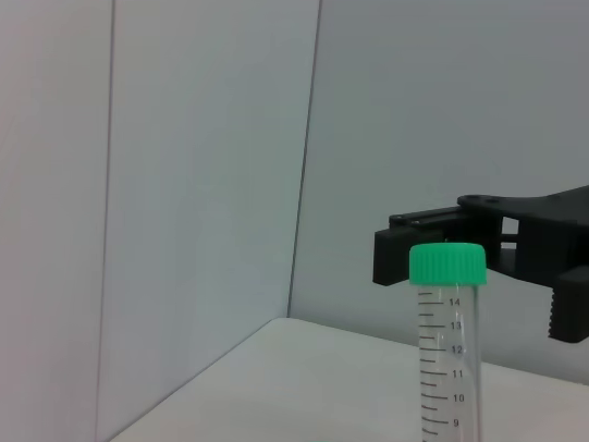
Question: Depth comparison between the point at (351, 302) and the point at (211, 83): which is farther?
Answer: The point at (351, 302)

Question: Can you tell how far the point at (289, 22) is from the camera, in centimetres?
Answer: 68.8cm

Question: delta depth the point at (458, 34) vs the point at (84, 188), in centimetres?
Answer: 28.2cm

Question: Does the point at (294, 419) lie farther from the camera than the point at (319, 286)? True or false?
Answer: False

